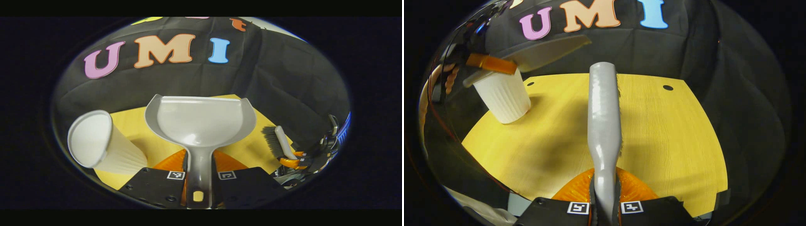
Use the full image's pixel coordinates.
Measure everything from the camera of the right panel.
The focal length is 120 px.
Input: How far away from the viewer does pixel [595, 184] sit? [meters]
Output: 0.090
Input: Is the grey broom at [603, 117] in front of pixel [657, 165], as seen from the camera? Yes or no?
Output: yes
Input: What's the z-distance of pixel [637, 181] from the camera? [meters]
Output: 0.095
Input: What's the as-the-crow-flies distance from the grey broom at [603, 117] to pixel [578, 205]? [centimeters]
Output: 9.3
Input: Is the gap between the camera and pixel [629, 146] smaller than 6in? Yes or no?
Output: no
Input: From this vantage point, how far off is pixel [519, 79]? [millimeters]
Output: 265
